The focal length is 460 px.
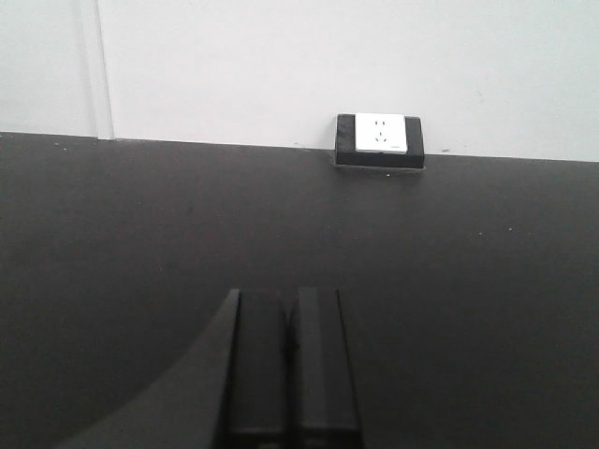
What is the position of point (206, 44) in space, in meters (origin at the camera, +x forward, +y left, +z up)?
(0.799, 0.138, 0.277)

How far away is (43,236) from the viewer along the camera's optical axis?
52.1 centimetres

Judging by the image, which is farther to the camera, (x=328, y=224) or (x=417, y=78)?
(x=417, y=78)

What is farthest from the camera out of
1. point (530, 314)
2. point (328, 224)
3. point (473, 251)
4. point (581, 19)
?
point (581, 19)

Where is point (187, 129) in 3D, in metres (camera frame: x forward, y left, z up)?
(0.865, 0.185, 0.142)

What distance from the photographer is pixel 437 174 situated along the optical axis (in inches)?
29.60

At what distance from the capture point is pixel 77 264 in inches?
18.52

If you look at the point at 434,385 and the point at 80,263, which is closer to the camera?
the point at 434,385

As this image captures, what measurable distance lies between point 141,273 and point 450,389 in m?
0.295

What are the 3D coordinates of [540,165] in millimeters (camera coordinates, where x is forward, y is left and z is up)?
(808, -439, 70)

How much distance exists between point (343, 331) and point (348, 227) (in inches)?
18.60

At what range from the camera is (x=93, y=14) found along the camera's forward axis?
792 mm

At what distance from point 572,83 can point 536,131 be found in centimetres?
9.3

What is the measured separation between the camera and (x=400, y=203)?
2.098ft

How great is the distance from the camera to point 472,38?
765 millimetres

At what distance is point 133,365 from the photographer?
346 mm

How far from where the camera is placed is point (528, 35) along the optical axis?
757 millimetres

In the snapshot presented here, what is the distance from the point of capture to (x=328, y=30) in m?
0.775

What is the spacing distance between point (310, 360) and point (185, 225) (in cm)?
48.4

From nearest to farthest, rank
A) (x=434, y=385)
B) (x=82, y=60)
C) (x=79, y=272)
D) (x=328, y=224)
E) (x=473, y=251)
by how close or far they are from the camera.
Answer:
(x=434, y=385) < (x=79, y=272) < (x=473, y=251) < (x=328, y=224) < (x=82, y=60)

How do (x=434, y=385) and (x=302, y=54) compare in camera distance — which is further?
(x=302, y=54)

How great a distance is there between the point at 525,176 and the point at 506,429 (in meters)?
0.547

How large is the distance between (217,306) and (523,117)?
2.194 feet
